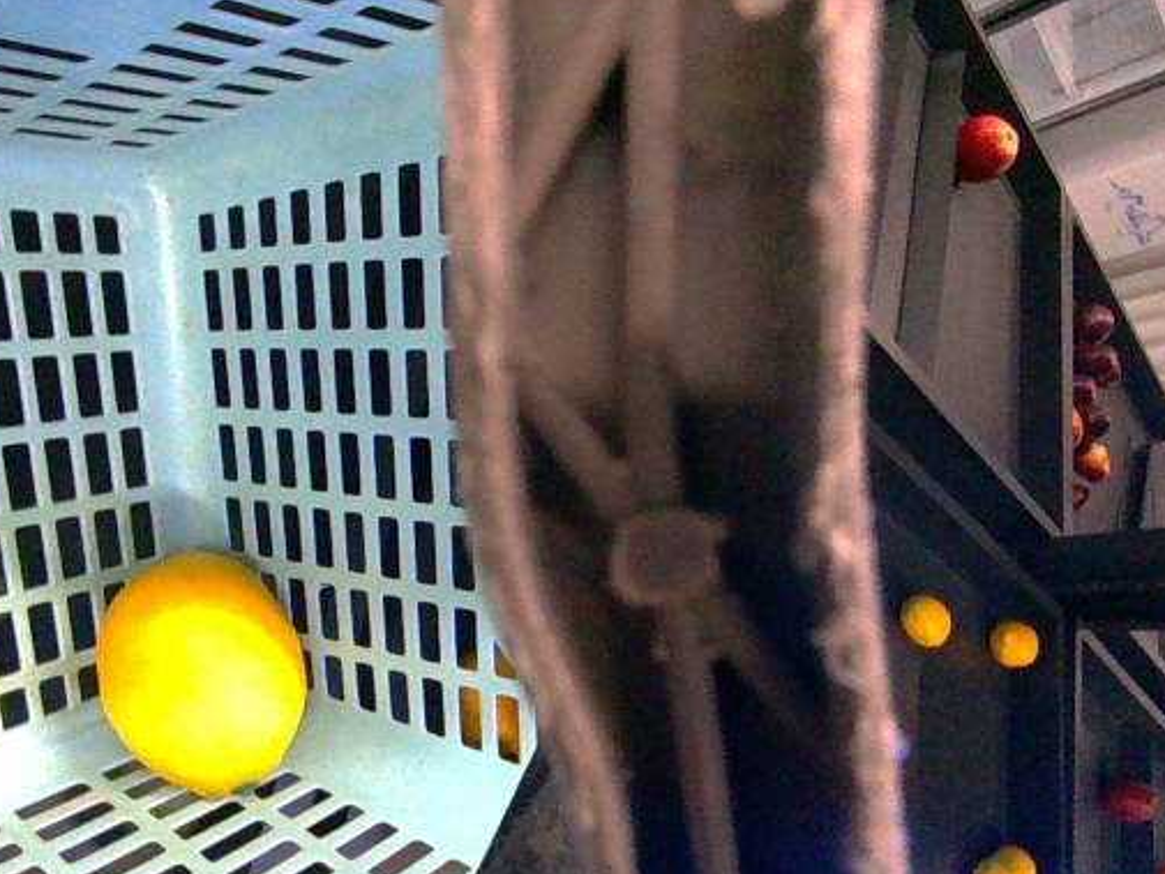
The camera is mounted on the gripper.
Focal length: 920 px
How wide does the hand have to open to take the lemon?
1: 6 centimetres 2: 12 centimetres
Answer:
1
How far is the lemon from where the picture was taken?
1: 59 centimetres 2: 29 centimetres
Answer:
2
